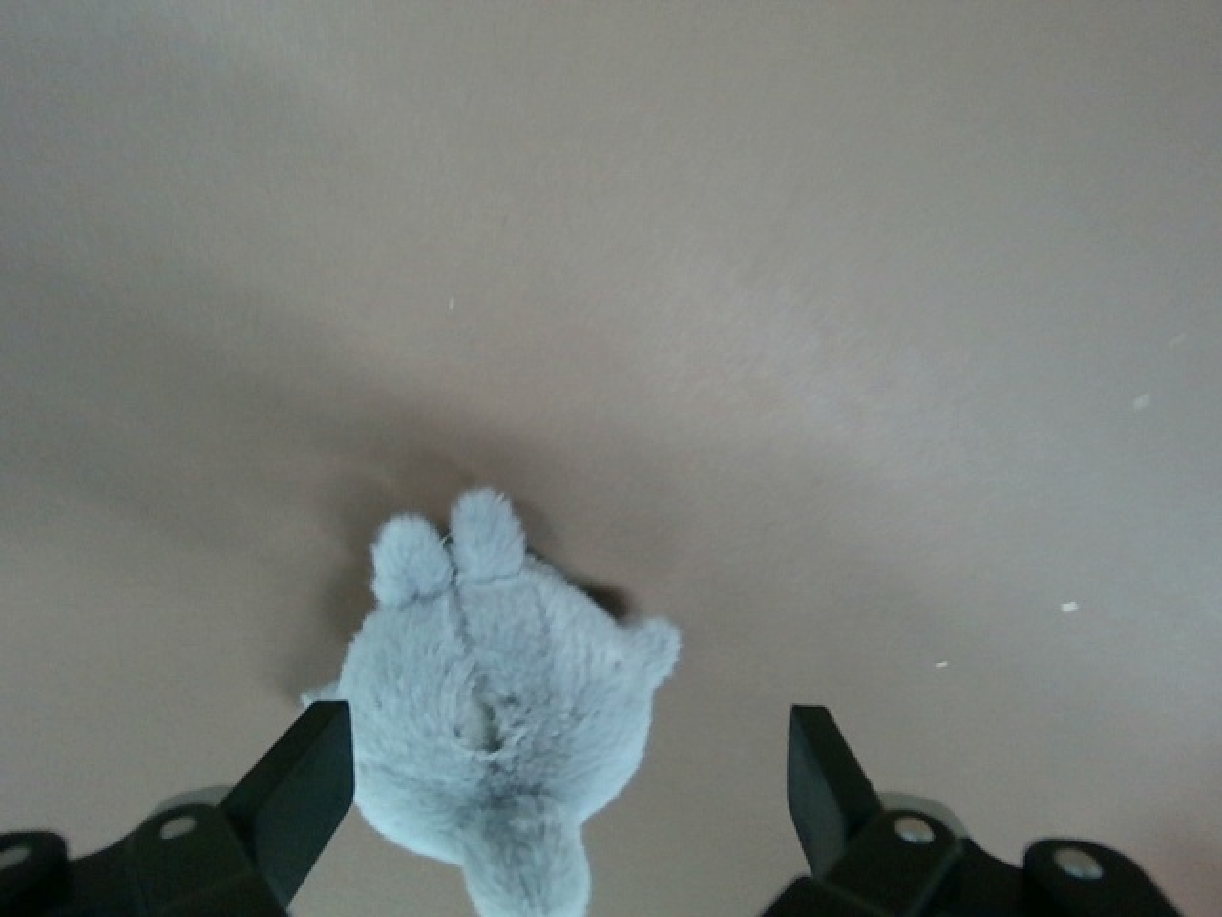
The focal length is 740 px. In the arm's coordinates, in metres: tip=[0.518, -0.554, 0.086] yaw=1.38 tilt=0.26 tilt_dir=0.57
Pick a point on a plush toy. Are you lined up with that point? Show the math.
Plush toy: at (499, 692)
Spot straight below the gripper: (557, 679)
Offset right in the image ≈ -0.015 m
Offset up in the image ≈ -0.001 m
Image right, in the arm's axes = (cos(yaw), sin(yaw)) = (cos(1.38), sin(1.38)) = (0.190, 0.982)
Image up, in the arm's axes = (-sin(yaw), cos(yaw)) = (-0.982, 0.190)
Move = offset right × image right + offset up × image up = -0.015 × (0.190, 0.982) + (-0.001) × (-0.982, 0.190) = (-0.002, -0.015) m
New position = tip + move = (0.518, -0.554) + (-0.002, -0.015) = (0.516, -0.569) m
Distance to move = √((-0.002)² + (-0.015)²) = 0.015 m
Lined up (within 0.02 m)? 0.015 < 0.02, so yes
